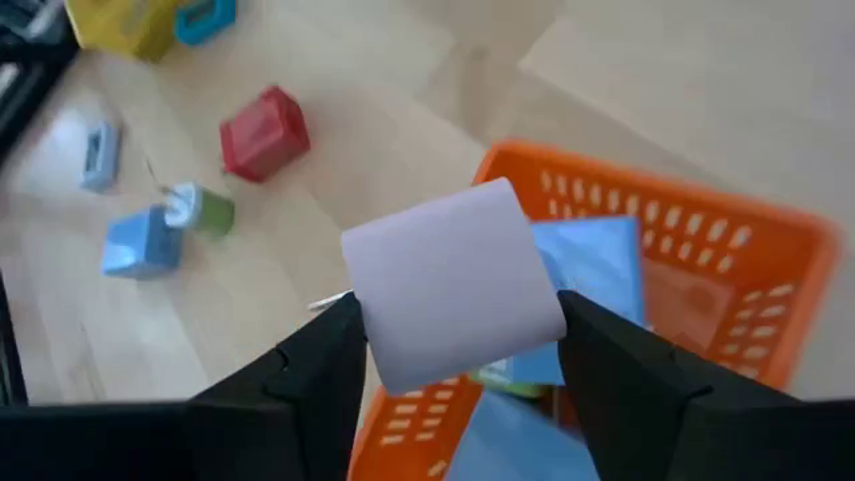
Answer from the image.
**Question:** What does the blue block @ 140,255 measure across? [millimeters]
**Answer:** Close to 60 millimeters.

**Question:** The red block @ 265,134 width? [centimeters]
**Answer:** About 6.4 centimeters, judging by the image.

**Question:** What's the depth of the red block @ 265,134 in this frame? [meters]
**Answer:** Roughly 0.293 meters.

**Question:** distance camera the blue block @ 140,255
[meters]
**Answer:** Maybe 0.320 meters.

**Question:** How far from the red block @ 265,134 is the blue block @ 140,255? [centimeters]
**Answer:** approx 13.5 centimeters

